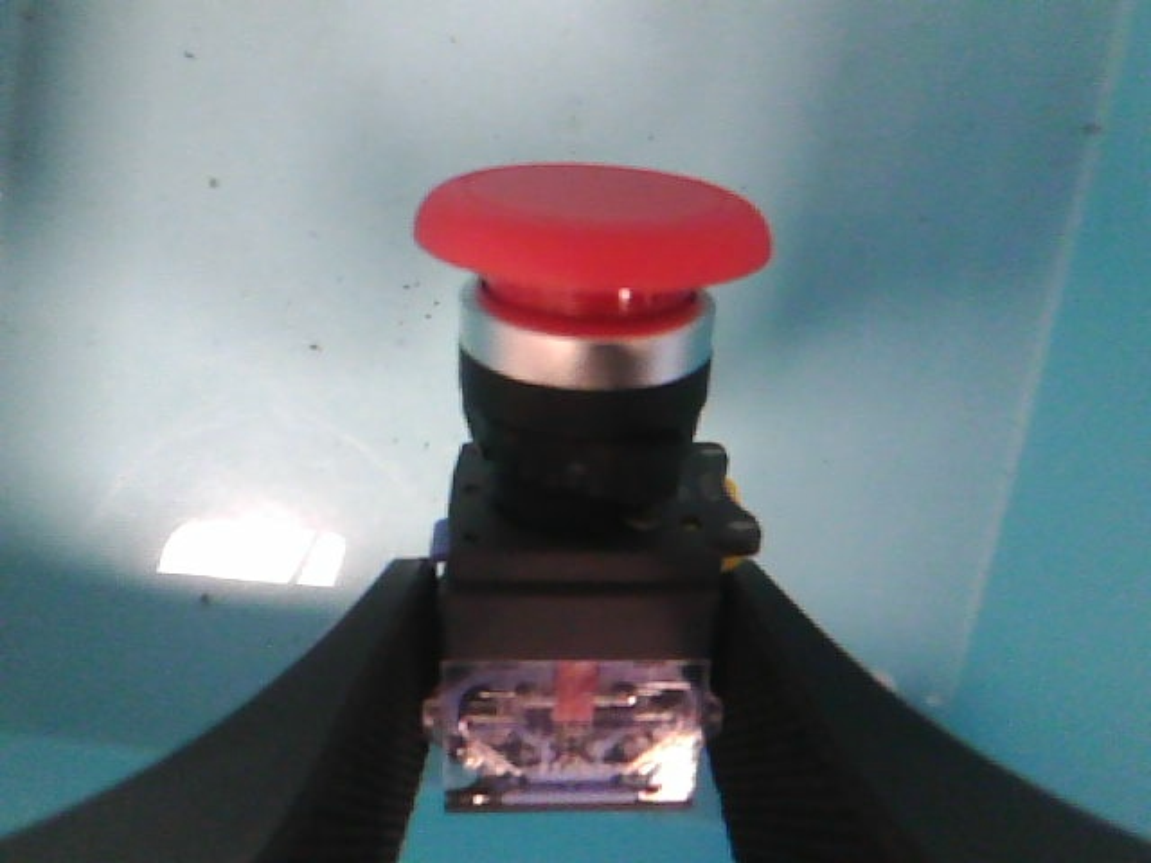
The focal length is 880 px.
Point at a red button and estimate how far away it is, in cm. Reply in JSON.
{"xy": [572, 241], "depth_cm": 8.4}
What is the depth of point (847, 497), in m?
0.197
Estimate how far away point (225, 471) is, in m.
0.185
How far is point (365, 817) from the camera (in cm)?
8.1
